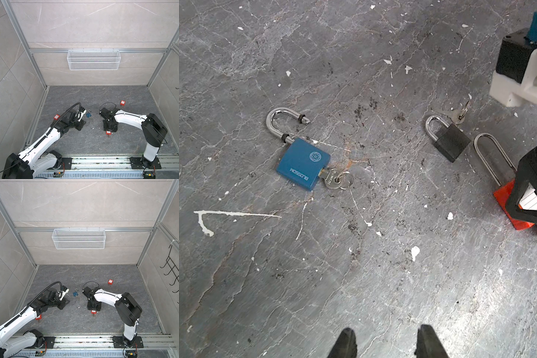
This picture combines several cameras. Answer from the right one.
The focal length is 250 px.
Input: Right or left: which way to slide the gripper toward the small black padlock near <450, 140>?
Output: right
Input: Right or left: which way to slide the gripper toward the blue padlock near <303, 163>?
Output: left
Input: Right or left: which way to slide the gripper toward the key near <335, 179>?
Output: left
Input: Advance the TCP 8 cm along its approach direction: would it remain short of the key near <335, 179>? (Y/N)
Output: Y
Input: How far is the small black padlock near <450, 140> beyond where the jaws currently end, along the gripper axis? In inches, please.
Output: About 8.0 in, forward only.
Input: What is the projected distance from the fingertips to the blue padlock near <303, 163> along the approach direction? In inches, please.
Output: That'd be 6.1 in.
